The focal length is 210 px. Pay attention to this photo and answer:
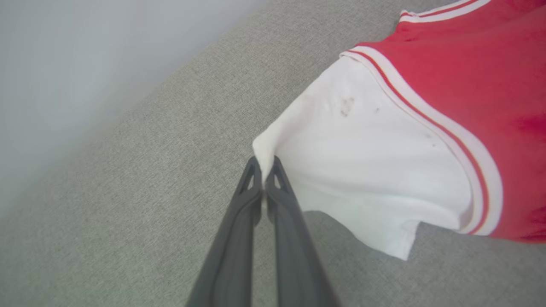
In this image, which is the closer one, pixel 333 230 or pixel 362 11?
pixel 333 230

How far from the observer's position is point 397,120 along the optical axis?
0.14 meters

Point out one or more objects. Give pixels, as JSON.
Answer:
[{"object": "white sleeve", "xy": [362, 170]}]

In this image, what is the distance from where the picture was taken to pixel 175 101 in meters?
0.22

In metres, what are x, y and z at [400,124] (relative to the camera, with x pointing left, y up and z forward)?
(-0.090, 0.015, 0.143)

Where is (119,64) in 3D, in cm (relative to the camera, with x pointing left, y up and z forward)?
(25.0, 13.6, 33.7)

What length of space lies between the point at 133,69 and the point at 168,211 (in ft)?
1.01

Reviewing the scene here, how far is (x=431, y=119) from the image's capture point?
0.14m

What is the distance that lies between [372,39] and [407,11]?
49 mm

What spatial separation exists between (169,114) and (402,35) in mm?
234

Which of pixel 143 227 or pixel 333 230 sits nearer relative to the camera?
pixel 333 230

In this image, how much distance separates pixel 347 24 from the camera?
0.21 metres

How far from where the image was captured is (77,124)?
1.183ft

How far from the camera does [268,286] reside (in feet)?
0.45

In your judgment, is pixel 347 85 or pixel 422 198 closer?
pixel 422 198

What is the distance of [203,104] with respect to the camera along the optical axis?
0.21 m

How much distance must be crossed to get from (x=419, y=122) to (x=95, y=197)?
0.912 feet

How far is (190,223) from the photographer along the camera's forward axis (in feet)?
0.53
